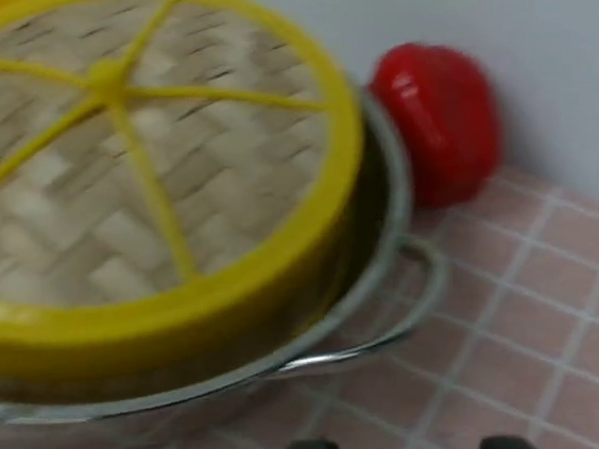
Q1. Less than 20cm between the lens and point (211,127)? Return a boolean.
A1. False

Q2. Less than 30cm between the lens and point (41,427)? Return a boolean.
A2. False

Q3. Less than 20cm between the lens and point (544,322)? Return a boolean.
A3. False

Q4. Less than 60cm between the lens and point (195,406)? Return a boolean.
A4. True

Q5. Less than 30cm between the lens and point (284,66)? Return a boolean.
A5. False

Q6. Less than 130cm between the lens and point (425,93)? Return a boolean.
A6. True

